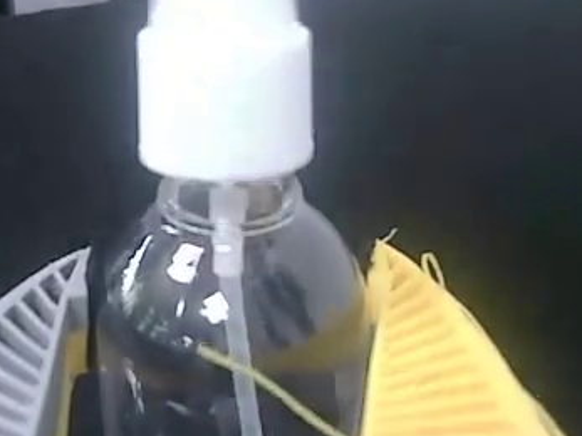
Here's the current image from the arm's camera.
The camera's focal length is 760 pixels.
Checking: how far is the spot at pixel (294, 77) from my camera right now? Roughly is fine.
Roughly 0.11 m from the viewpoint.
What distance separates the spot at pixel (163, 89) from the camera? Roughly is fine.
It's about 0.10 m away.
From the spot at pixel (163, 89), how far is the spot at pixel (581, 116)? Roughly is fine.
Looks like 0.49 m.
